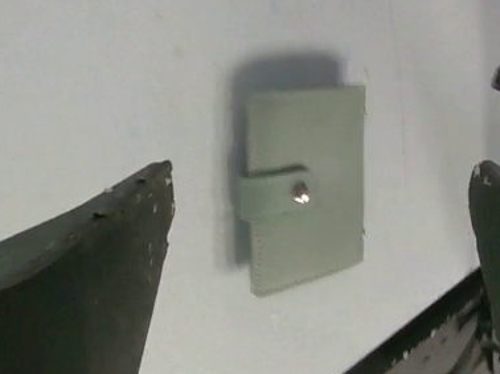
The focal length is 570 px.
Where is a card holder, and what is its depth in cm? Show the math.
Position in the image: (299, 189)
Edges: (299, 283), (300, 90)
Span in the image = √((300 − 299)² + (283 − 90)²) = 193 px
Physical span ≈ 10.3 cm
Depth = focal length × physical span / span in the image = 570 × 10.3 / 193 = 30.4 cm
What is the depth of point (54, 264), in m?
0.086
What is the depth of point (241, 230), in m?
0.292
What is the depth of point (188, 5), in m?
0.260
